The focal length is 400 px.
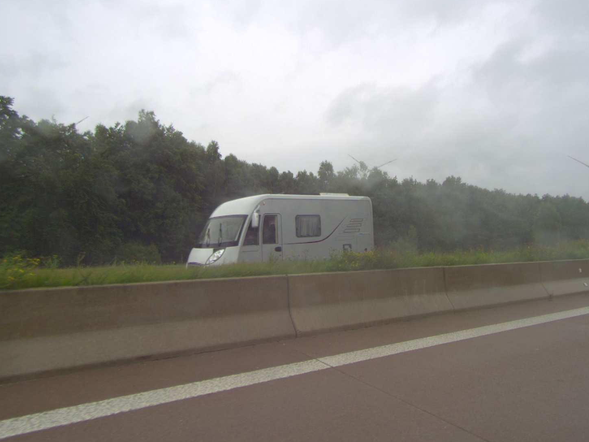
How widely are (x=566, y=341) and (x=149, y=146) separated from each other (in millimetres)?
49866

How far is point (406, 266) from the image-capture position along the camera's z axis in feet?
23.8

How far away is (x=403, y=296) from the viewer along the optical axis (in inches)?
273

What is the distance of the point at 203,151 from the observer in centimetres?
7132

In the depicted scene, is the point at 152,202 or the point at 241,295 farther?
the point at 152,202

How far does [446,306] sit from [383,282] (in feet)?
5.16

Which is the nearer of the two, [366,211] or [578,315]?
[578,315]

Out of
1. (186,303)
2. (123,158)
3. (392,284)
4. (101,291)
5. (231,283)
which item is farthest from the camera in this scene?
(123,158)

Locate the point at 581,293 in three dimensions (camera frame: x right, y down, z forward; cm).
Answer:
(675, 164, 1000)

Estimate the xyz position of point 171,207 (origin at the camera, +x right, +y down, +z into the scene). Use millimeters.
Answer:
(-15624, -1659, 49527)

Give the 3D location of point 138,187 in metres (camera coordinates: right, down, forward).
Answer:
(-18.72, -3.92, 46.60)

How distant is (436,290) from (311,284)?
9.31 feet

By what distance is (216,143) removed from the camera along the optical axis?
7314 centimetres

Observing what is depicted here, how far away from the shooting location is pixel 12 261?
3.85m

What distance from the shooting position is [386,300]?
21.9ft

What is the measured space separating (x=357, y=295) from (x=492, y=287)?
3800mm

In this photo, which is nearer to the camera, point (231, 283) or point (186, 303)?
point (186, 303)

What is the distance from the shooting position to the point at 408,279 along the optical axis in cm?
708

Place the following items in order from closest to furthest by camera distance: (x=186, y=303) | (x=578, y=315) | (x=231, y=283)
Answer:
(x=186, y=303) → (x=231, y=283) → (x=578, y=315)

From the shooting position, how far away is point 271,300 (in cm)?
541

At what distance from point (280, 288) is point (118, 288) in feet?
7.15

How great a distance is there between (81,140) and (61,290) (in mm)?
43306

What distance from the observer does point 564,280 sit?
34.0 ft
